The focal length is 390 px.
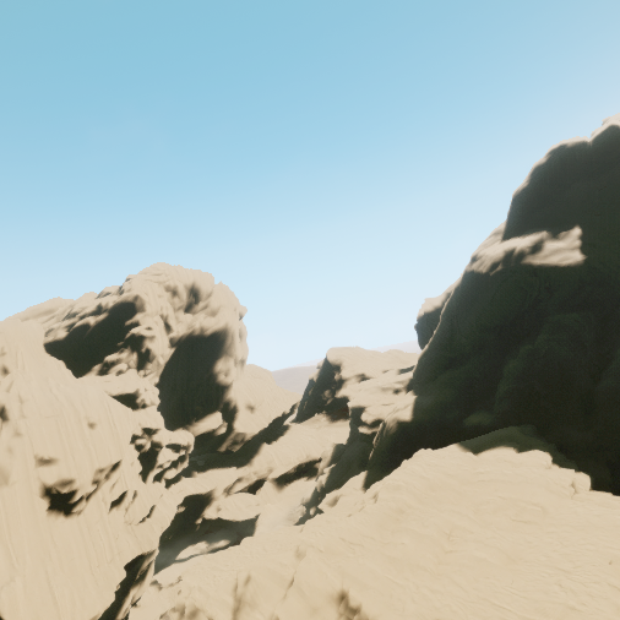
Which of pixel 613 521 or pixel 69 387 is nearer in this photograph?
pixel 613 521

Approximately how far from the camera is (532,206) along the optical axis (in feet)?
165

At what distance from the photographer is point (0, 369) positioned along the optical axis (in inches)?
1782

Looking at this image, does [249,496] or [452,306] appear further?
[249,496]

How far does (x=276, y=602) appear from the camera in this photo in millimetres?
24673

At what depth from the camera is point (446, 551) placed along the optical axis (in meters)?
24.7

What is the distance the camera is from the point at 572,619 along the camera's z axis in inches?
703

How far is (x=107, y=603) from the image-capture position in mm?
33239

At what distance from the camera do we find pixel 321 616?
22.9 metres

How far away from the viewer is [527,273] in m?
42.1

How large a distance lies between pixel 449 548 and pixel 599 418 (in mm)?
19038

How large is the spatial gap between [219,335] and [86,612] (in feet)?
147

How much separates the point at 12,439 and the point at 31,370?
12.8m

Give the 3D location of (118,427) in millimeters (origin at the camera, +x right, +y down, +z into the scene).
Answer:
(-22486, 13768, 45243)

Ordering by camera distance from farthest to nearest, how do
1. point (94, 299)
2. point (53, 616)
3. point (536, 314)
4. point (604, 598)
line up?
point (94, 299) → point (536, 314) → point (53, 616) → point (604, 598)

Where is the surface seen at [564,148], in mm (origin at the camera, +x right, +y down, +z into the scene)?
(31910, -20175, 50234)

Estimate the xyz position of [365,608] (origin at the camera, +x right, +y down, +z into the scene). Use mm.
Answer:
(3086, 16736, 21816)

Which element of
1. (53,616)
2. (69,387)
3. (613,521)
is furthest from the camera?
(69,387)

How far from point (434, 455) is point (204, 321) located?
1806 inches

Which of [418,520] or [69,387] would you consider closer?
[418,520]

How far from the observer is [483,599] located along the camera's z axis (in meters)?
20.5

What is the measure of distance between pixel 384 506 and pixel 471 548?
6947 millimetres

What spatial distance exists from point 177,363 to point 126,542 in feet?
98.8
